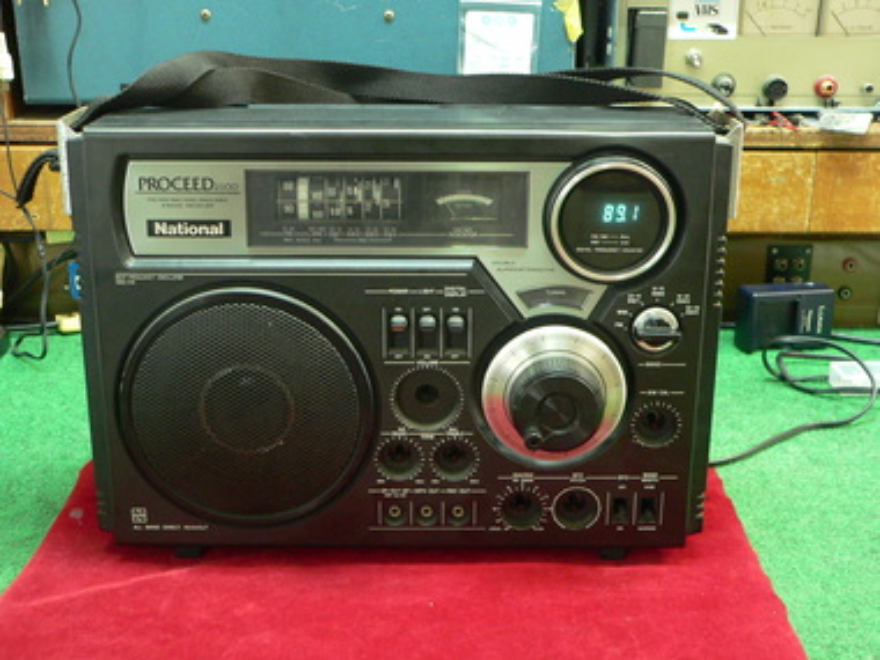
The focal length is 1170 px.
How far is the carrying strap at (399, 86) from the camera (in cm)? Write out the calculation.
Endpoints: (84, 107), (735, 107)
True size ≈ 37.2 cm
Apparent size = 735 - 84 = 651 px
Depth = focal length × true size / apparent size = 1170 × 37.2 / 651 = 66.9 cm
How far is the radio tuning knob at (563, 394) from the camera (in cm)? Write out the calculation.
Endpoints: (480, 394), (628, 394)
True size ≈ 8.1 cm
Apparent size = 628 - 480 = 148 px
Depth = focal length × true size / apparent size = 1170 × 8.1 / 148 = 64.0 cm
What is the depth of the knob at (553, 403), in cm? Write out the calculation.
Endpoints: (480, 394), (627, 394)
True size ≈ 8.1 cm
Apparent size = 627 - 480 = 147 px
Depth = focal length × true size / apparent size = 1170 × 8.1 / 147 = 64.5 cm
